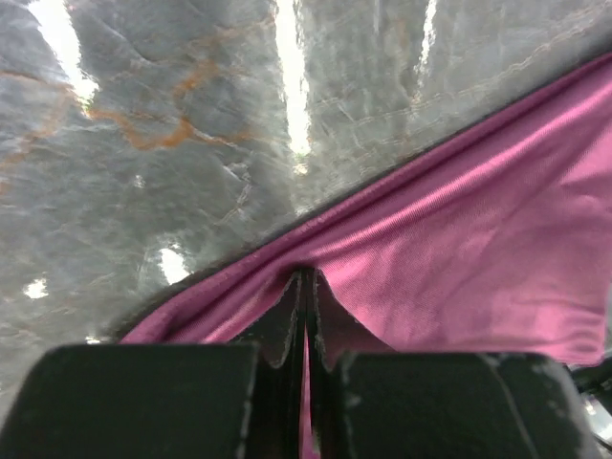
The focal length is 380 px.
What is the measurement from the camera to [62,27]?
77 millimetres

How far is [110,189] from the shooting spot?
0.10 meters

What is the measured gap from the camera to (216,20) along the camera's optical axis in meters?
0.09

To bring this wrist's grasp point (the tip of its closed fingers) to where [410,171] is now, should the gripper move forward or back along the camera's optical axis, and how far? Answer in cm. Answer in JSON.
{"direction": "back", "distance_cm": 1.8}

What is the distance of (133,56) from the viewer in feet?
0.28

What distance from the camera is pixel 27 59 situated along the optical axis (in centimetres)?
7.9

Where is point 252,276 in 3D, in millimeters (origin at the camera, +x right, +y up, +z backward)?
(-22, -17, -139)

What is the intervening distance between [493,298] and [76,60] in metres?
0.21

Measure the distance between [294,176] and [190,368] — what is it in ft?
0.30

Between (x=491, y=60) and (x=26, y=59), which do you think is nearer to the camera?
(x=26, y=59)

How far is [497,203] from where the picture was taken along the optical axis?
15.3cm

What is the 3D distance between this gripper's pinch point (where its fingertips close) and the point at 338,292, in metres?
0.02

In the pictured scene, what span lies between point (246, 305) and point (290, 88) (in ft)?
0.27

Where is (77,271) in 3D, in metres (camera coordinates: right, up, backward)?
(-0.074, -0.013, -0.117)

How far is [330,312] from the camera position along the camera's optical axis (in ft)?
0.33

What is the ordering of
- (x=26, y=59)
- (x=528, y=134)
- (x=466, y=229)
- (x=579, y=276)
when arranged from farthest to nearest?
(x=579, y=276)
(x=466, y=229)
(x=528, y=134)
(x=26, y=59)

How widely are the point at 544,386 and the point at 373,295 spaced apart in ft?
0.46

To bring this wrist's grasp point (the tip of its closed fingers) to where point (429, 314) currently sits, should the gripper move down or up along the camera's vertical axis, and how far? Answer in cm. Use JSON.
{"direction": "down", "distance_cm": 2.5}

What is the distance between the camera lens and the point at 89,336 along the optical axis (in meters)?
0.14

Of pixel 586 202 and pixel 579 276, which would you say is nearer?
pixel 586 202

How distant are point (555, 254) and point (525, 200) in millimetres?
57

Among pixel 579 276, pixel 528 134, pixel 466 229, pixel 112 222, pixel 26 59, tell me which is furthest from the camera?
pixel 579 276

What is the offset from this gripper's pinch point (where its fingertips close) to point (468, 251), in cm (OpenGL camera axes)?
(7.4, 0.9, -2.2)

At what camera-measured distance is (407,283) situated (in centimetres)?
17.3

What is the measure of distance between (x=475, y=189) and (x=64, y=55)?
0.13 metres

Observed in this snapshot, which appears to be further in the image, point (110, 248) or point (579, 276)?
point (579, 276)

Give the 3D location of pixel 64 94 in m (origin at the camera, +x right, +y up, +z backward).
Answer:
(-0.057, 0.031, -0.085)
